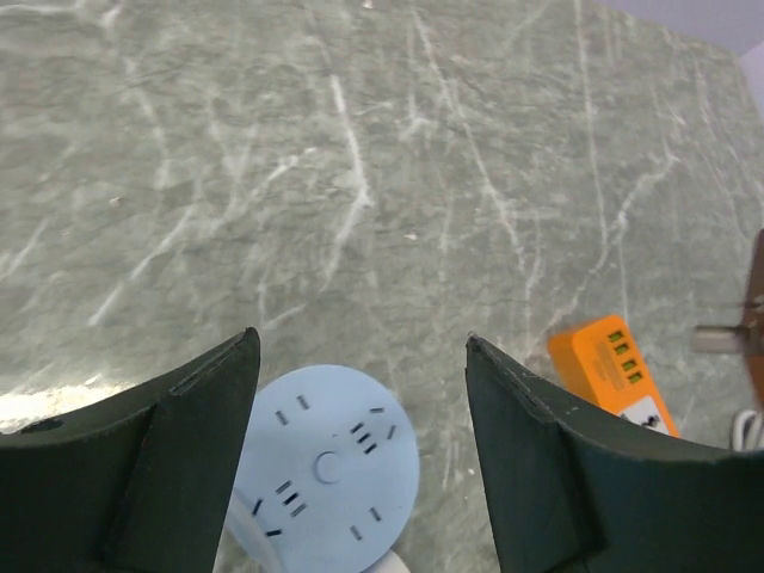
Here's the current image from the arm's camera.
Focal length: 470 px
**Question:** In a Ken Burns effect going from the round pale blue socket hub at pixel 327,476 to the orange power strip at pixel 598,361, does the view drift left or right?
**Answer:** Right.

**Question:** Rotate the picture so its left edge becomes the top. Is the orange power strip at pixel 598,361 now above or below the round pale blue socket hub at pixel 327,476?
**Answer:** Below.

**Question:** In a coordinate system for this image where y increases upward, would the orange power strip at pixel 598,361 get a lower y value than the round pale blue socket hub at pixel 327,476?
**Answer:** No.

